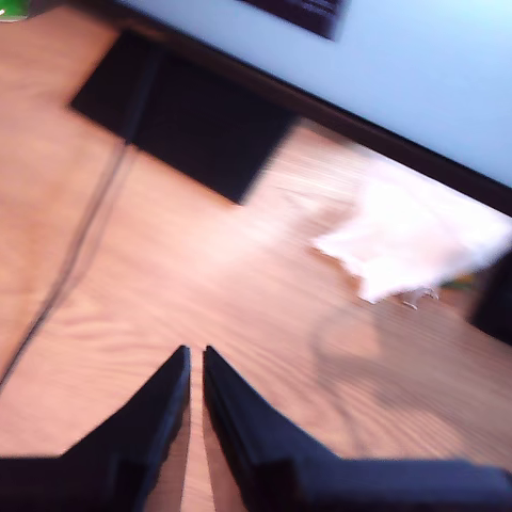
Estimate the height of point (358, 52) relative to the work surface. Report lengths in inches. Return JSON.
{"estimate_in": 6.5}
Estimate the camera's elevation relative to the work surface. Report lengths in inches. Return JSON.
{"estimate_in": 14.5}
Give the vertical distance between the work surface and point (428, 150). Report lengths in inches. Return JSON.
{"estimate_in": 4.9}
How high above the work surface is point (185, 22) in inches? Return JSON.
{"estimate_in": 5.2}
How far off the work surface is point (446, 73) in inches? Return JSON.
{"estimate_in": 6.9}
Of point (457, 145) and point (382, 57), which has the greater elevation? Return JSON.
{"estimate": "point (382, 57)"}
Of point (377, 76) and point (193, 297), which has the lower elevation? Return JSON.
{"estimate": "point (193, 297)"}
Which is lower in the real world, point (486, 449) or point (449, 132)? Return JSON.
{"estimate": "point (486, 449)"}
